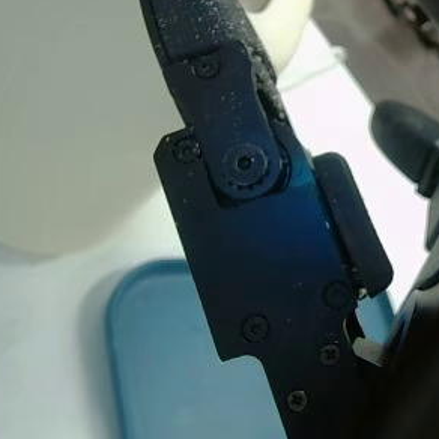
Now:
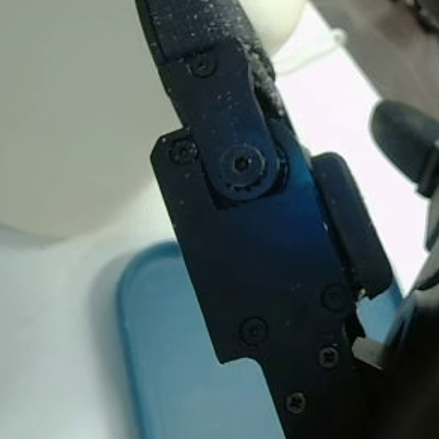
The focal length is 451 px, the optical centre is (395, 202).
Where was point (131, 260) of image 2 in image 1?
[122, 278]
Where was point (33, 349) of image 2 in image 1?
[21, 367]
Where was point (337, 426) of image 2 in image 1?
on the gripper
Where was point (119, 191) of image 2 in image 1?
[113, 210]
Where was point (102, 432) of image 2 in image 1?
out of view
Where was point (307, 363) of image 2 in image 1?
on the gripper
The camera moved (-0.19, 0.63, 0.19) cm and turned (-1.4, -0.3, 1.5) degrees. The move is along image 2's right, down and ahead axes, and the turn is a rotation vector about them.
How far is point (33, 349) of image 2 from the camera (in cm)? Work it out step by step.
Same point in image 1: (21, 367)
Lens distortion: too large to triangulate
Estimated depth ≈ 18.0 cm
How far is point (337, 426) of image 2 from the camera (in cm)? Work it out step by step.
Same point in image 1: it moves with the camera, so can't triangulate
Estimated depth ≈ 6.9 cm
